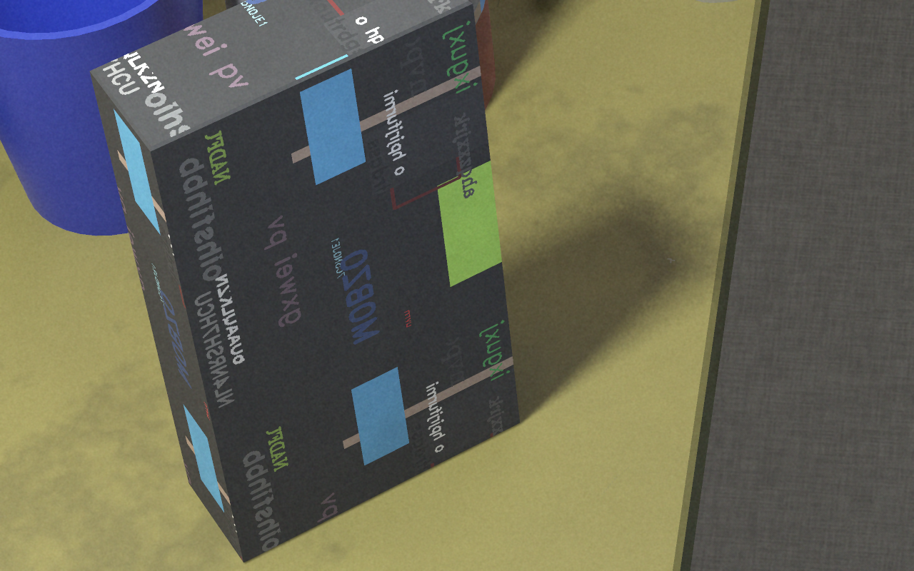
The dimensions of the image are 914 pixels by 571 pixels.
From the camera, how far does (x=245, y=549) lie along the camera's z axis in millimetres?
927

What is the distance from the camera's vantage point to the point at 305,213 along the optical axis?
84.7 cm

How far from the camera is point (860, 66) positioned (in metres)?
2.117

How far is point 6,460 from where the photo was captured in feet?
3.175

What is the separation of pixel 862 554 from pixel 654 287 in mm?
876

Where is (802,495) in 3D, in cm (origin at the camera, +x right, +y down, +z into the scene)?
(21.0, 12.8, 187.0)

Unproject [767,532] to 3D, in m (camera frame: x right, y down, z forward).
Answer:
(0.187, 0.148, 1.854)

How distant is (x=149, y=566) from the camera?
93.4 cm

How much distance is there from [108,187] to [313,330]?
15.5 centimetres

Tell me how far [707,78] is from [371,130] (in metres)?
0.244

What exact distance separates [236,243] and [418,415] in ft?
0.372

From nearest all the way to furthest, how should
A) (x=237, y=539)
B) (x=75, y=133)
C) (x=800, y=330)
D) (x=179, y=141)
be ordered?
1. (x=179, y=141)
2. (x=237, y=539)
3. (x=75, y=133)
4. (x=800, y=330)

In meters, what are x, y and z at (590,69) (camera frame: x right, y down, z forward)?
(0.046, -0.075, 1.065)

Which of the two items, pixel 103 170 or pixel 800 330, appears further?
pixel 800 330

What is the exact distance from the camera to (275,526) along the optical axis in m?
0.928

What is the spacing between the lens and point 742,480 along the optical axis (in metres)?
1.882

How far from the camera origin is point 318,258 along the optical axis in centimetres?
86.2

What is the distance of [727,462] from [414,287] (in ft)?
3.356

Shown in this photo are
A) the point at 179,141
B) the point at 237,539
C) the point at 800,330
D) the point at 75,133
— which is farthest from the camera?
the point at 800,330

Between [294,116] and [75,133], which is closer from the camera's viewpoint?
[294,116]

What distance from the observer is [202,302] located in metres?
0.848

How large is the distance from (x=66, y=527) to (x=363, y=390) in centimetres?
10.9

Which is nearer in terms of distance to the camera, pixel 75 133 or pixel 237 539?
pixel 237 539
